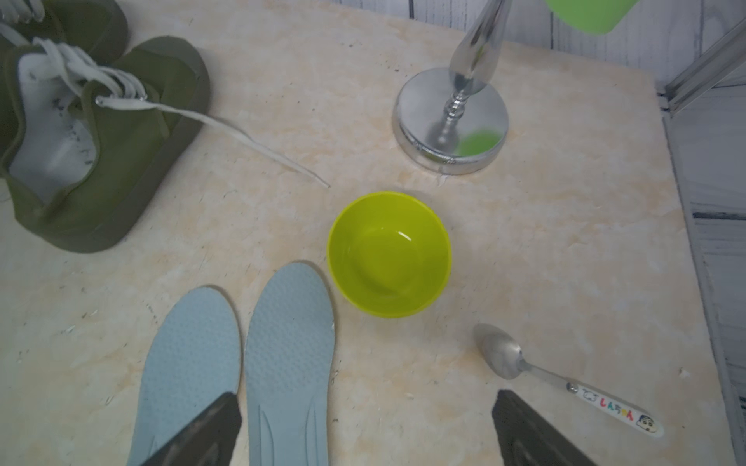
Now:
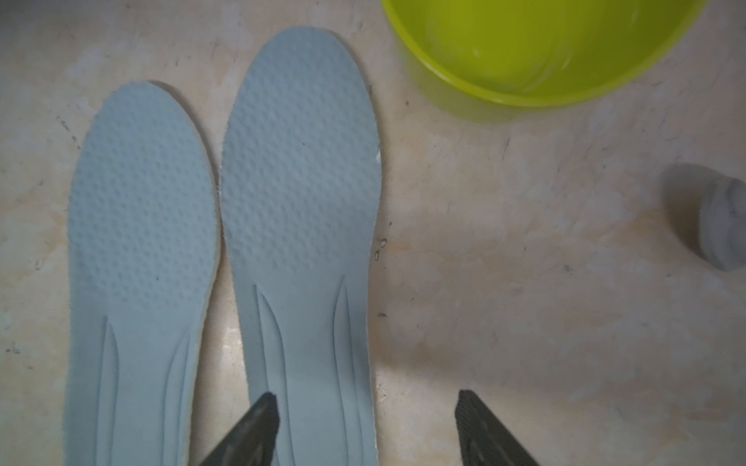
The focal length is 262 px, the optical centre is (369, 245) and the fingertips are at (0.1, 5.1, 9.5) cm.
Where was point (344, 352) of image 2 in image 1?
[312, 448]
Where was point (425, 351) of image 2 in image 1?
[361, 443]
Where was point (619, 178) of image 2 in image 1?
[454, 331]
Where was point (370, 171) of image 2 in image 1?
[328, 333]
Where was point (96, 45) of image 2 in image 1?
[180, 265]
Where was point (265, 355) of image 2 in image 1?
[261, 454]
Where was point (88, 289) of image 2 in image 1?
[147, 416]
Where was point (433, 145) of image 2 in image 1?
[362, 317]
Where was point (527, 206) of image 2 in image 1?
[411, 348]
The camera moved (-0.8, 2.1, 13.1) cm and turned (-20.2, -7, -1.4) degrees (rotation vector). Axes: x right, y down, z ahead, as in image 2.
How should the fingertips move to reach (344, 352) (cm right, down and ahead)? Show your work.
Same point in image 1: (312, 448)
Lens distortion: small, but non-square pixels can throw off triangulation
Depth by eye ≈ 13.7 cm
Right of the camera ≈ -1.3 cm
Down from the camera ≈ 5.2 cm
From the fingertips = (right, down, depth) - fingertips = (-1.3, 5.2, 13.7) - (0.1, 5.1, 9.5) = (-1.4, 0.1, 4.2) cm
Would the fingertips close on that exact spot? no
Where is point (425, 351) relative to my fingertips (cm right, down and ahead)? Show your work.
Same point in image 1: (361, 443)
Lens distortion: small
Without the rotation = (361, 443) rotated by (20.2, 7, 1.4) degrees = (389, 325)
Disparity in x = 389 - 425 = -36 px
Pixels from centre = 389 - 369 = 20 px
Depth = (focal length * move right - pixels from centre * move ahead) / disparity = (262 * (-0.8) - 20 * 13.1) / (-36) = (-209.6 - 262) / (-36) = -471.6 / (-36) = 13.1 cm
Right of the camera ≈ 2.8 cm
Down from the camera ≈ 4.9 cm
From the fingertips = (right, down, depth) - fingertips = (2.8, 4.9, 13.1) - (0.1, 5.1, 9.5) = (2.7, -0.2, 3.6) cm
Would the fingertips close on that exact spot? no
